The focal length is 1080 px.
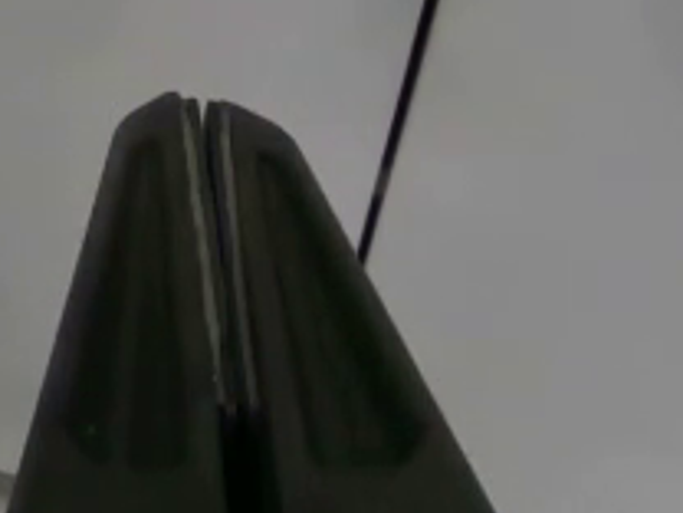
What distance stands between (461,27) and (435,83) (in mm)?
23

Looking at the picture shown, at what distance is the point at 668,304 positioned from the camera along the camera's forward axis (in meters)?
0.402

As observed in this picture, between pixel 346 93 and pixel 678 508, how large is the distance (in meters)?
0.288

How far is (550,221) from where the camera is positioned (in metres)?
0.372

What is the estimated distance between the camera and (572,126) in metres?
0.334

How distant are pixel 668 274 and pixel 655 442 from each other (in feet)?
0.380

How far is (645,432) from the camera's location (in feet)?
1.551

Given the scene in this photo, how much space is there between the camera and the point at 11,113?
0.349 metres

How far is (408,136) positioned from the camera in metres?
0.344

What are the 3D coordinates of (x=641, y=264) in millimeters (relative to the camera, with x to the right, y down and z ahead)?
(97, 2, 384)

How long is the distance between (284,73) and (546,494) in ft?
0.921

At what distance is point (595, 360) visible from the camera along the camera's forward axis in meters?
0.433

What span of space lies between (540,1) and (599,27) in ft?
0.060

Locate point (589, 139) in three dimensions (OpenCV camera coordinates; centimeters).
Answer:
(7.2, -3.6, 33.9)

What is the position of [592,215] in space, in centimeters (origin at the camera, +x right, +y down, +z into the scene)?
(7.8, -1.4, 36.6)

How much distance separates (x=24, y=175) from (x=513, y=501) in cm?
28.9

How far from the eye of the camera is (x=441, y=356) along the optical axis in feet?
1.453

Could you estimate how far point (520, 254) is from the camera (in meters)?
0.386
